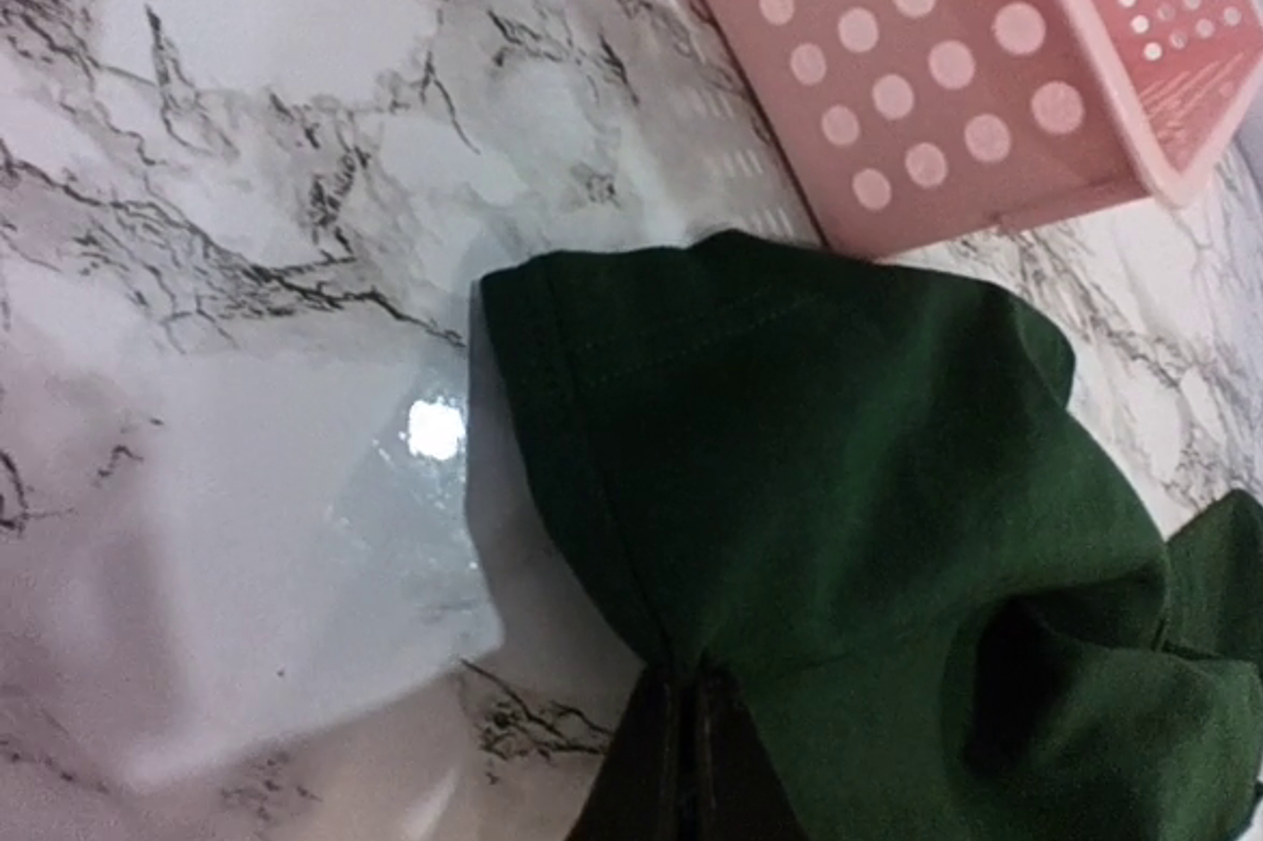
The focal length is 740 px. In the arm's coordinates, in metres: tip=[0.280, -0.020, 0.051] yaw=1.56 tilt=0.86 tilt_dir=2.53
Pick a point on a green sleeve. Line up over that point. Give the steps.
Green sleeve: pixel (863, 544)
Spot straight below the gripper: (654, 685)
Gap right in the image ~ 0.039 m
Gap up in the image ~ 0.020 m
Image right, in the arm's axes = (cos(yaw), sin(yaw)) = (cos(1.56), sin(1.56)) = (0.011, 1.000)
Image up, in the arm's axes = (-sin(yaw), cos(yaw)) = (-1.000, 0.011)
Move = gap right * image right + gap up * image up = 0.039 * (0.011, 1.000) + 0.020 * (-1.000, 0.011) = (-0.020, 0.039) m
Goal = tip + move = (0.280, -0.020) + (-0.020, 0.039) = (0.260, 0.019) m
Length of the move = sqrt((-0.020)**2 + 0.039**2) = 0.044 m
Lined up to begin with (within 0.02 m)? 0.044 >= 0.02, so no
